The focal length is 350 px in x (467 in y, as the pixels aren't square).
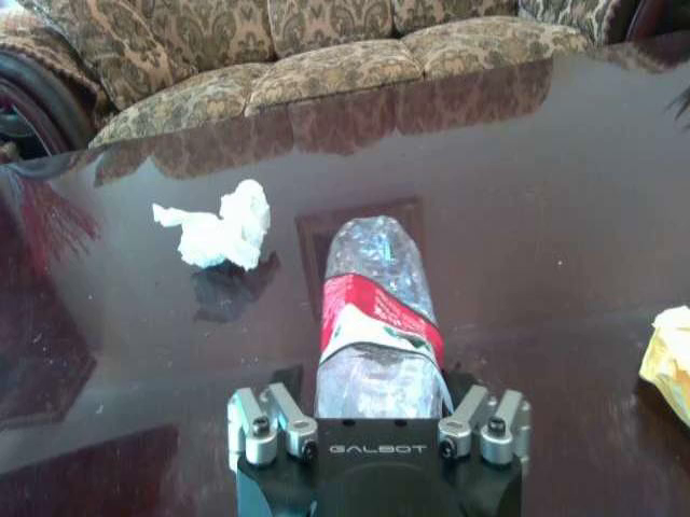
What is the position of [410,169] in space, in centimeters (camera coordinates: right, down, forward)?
(8.2, -9.3, 46.0)

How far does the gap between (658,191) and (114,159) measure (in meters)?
0.817

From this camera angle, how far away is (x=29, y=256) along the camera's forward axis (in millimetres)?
441

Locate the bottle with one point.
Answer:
(374, 312)

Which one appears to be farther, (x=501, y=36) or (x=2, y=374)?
(x=501, y=36)

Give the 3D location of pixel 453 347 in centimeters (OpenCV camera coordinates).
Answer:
(7.7, 4.5, 25.4)

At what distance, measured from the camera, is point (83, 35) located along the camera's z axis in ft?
3.867

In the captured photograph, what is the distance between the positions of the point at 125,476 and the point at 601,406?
29.6cm

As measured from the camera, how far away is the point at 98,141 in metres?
1.138

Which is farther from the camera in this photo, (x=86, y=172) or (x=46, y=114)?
(x=46, y=114)

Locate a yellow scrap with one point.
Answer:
[668, 355]

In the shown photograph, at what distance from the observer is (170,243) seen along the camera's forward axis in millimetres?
413

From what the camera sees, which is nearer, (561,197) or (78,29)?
(561,197)

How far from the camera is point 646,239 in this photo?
303mm

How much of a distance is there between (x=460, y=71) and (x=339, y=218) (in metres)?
0.826

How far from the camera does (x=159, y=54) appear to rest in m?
1.370

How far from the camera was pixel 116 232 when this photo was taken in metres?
0.453

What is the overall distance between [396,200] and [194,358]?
0.248m

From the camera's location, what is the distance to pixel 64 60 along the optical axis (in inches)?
45.12
